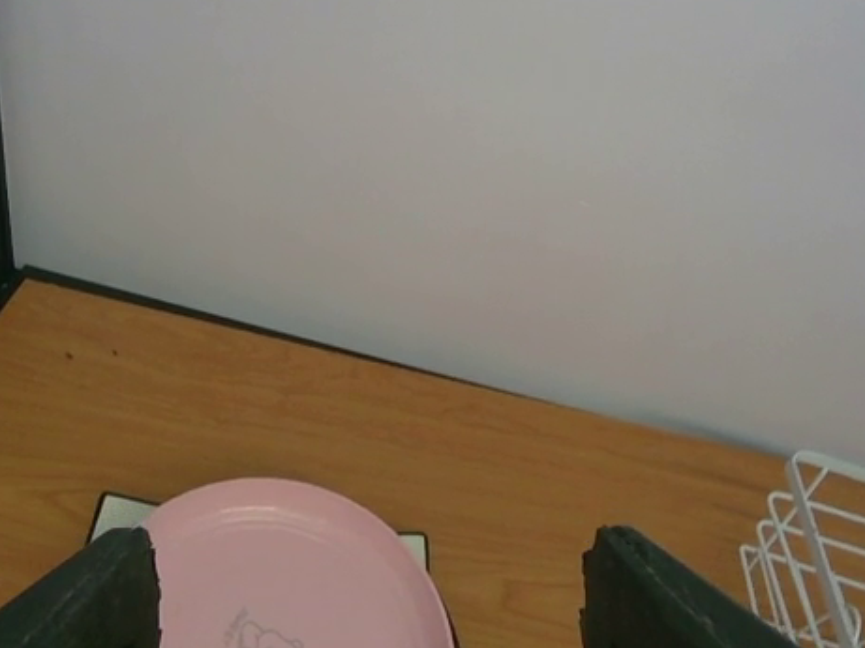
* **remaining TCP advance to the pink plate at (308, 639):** 0.22 m
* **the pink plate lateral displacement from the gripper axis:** left by 0.03 m
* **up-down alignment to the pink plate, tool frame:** down by 0.27 m
